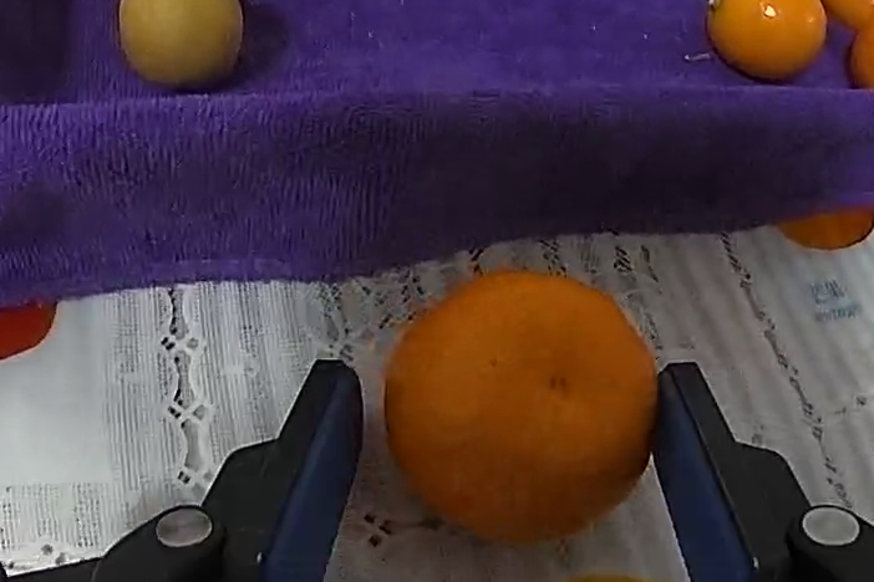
Does a tool sliding straight from the yellowish round fruit at (176,10) to the large round orange at (521,387) move toward the image's left edge?

No

Looking from the camera, where would a wedge on the large round orange at (521,387) stop it from drifting sideways into the yellowish round fruit at (176,10), right or left?

Left

